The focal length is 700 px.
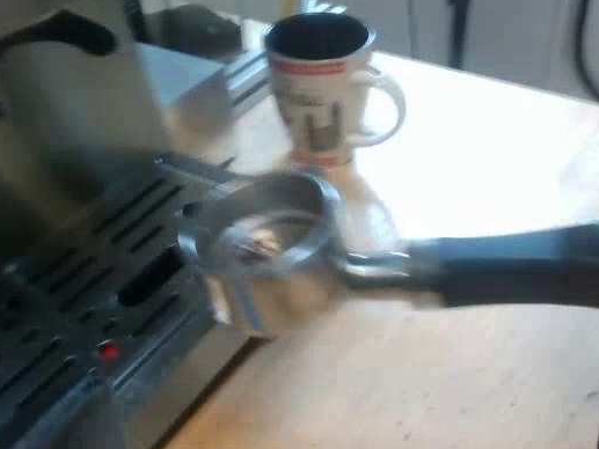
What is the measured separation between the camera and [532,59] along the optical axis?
133.5 cm

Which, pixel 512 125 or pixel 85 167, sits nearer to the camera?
pixel 85 167

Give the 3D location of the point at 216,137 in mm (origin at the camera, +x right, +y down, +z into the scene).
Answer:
(-66, -69, 565)

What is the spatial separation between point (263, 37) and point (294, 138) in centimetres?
7.6

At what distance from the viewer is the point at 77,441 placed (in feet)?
0.340

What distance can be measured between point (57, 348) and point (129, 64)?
7.50 inches

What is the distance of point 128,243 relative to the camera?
16.27 inches

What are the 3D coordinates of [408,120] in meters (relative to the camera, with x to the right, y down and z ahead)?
(0.094, -0.090, 0.610)

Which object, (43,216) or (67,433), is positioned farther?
(43,216)

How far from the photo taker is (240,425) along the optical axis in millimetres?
377

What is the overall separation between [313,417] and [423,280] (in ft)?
0.474

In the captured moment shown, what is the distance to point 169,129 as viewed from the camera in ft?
1.638

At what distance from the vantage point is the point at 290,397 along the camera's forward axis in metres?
0.389

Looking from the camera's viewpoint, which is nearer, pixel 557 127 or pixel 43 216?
pixel 43 216

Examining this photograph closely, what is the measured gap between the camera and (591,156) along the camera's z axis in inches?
21.82

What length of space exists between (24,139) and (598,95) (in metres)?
1.159

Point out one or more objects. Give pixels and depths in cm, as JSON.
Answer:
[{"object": "machine", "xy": [51, 134], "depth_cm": 41.8}, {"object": "white printed mug", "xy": [322, 87], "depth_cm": 49.1}]

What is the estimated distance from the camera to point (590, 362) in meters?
0.395
